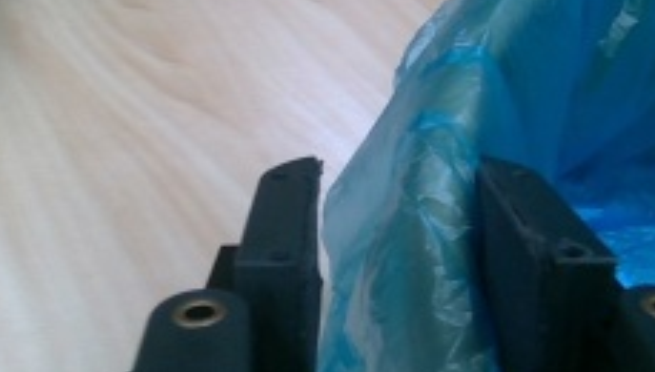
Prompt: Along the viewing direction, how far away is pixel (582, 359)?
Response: around 2.9 inches

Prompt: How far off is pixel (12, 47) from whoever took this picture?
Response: around 14.2 inches

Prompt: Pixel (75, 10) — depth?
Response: around 14.8 inches

